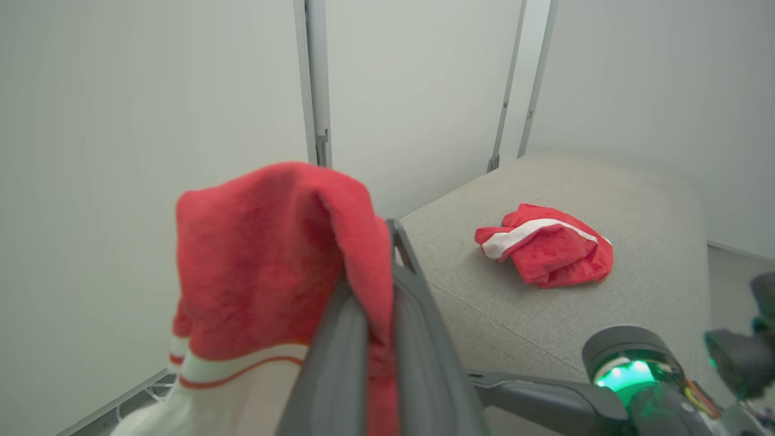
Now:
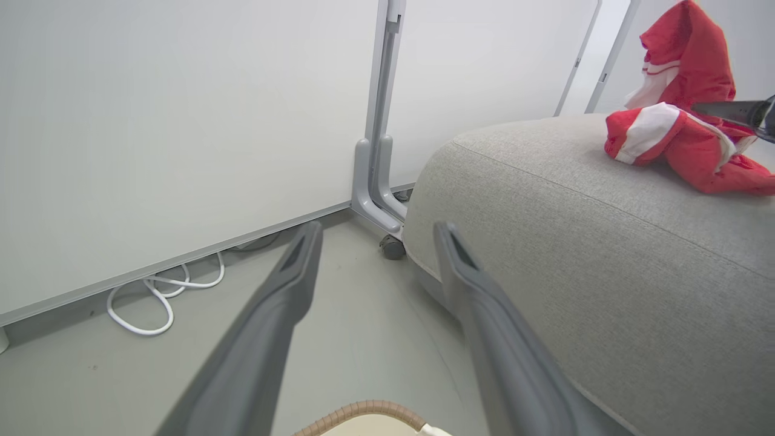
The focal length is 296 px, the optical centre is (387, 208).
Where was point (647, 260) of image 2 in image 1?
[497, 350]
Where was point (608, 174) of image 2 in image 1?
[476, 277]
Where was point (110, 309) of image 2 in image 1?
[120, 418]
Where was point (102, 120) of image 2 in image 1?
[92, 284]
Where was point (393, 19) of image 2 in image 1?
[321, 133]
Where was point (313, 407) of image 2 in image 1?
out of view
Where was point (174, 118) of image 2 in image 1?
[148, 266]
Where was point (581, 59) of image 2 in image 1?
[509, 100]
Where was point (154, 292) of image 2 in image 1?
[150, 396]
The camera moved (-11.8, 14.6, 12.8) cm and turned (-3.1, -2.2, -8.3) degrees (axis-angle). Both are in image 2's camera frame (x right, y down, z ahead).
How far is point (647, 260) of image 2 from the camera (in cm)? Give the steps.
Same point in image 1: (497, 350)
Lens distortion: too large to triangulate
Depth by eye ≈ 28.5 cm
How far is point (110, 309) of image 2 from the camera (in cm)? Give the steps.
Same point in image 1: (120, 418)
Lens distortion: too large to triangulate
Depth by eye ≈ 49.3 cm
